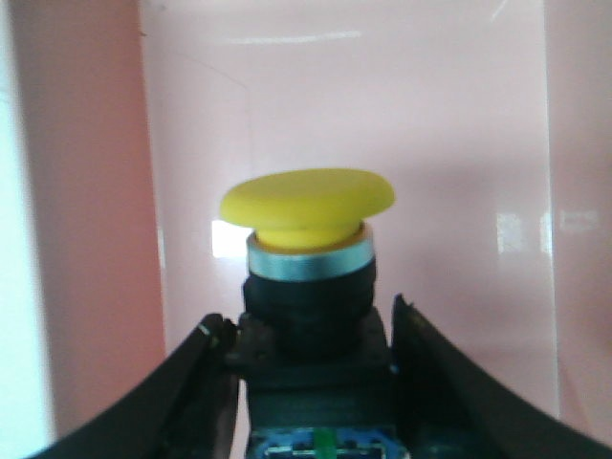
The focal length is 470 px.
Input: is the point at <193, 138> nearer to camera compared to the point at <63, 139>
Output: no
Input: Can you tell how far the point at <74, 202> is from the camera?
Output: ~198 millimetres
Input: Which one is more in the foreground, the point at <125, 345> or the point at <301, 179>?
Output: the point at <301, 179>
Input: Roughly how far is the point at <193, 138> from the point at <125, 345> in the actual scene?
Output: ~115 millimetres
